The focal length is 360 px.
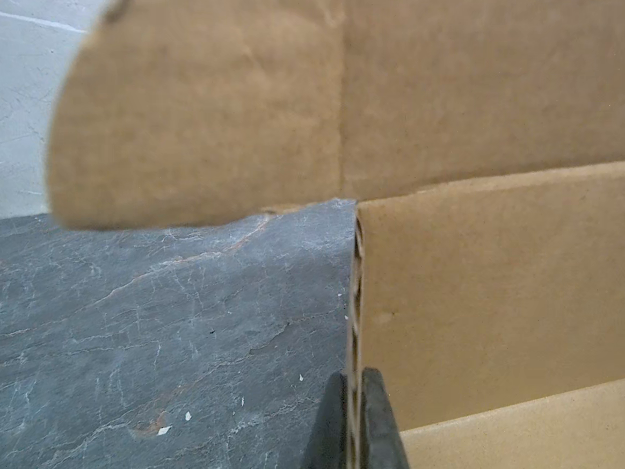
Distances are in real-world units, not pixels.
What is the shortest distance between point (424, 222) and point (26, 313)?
36.9 centimetres

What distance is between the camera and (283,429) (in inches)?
9.53

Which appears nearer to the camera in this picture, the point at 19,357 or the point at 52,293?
the point at 19,357

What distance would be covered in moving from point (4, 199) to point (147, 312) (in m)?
0.286

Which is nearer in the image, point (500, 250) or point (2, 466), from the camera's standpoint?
point (500, 250)

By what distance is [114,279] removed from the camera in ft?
1.181

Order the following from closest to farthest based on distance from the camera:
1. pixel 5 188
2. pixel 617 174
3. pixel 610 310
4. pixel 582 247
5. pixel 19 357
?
pixel 617 174
pixel 582 247
pixel 610 310
pixel 19 357
pixel 5 188

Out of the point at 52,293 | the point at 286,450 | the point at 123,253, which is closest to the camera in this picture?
the point at 286,450

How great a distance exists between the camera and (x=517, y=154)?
0.231ft

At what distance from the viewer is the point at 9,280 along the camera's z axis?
369 millimetres

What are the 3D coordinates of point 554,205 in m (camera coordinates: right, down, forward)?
(0.059, -0.007, 0.082)

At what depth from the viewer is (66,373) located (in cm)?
28.9

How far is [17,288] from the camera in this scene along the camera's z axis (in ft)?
1.182

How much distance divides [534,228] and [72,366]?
0.317m

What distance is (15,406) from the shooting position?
0.898 feet

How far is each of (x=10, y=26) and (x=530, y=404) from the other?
0.537 m

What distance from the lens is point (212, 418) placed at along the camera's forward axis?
0.829 feet

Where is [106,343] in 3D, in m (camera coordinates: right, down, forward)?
(-0.153, 0.074, 0.305)

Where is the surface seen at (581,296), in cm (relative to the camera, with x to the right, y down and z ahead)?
(9.5, 2.0, 12.0)

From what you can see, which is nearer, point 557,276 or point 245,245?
point 557,276

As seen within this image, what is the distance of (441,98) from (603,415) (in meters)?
0.244

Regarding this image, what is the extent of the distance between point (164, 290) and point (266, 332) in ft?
0.348

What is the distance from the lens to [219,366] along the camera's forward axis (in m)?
0.281
